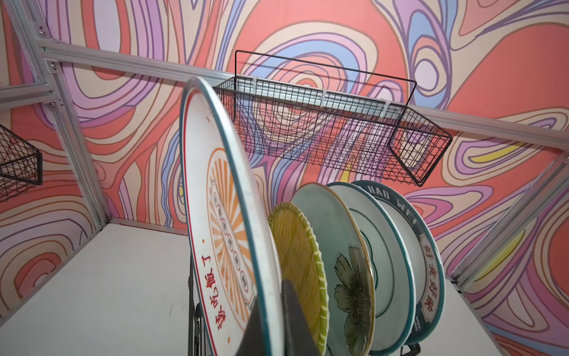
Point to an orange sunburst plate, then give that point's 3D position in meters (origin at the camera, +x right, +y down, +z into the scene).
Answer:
(221, 215), at (-0.044, 0.030, 0.170)

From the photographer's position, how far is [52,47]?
0.430m

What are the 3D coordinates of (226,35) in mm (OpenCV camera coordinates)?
(-98, -283, 423)

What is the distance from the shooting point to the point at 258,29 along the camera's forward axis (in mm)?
416

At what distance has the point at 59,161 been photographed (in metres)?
0.522

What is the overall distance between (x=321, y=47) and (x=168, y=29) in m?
0.326

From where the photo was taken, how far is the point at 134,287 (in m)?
0.493

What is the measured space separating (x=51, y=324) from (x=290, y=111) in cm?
66.8

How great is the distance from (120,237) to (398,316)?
71.3cm

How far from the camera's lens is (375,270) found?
24.4 cm

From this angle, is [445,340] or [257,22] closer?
[257,22]

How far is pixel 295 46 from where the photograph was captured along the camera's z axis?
42.4 cm

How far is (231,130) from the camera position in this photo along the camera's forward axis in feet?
0.246

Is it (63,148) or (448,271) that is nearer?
(63,148)

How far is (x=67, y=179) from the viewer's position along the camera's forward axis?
54.7 cm

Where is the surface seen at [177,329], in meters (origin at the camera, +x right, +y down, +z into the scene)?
(-0.208, 0.310, 0.434)

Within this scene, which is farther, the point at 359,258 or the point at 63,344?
the point at 63,344
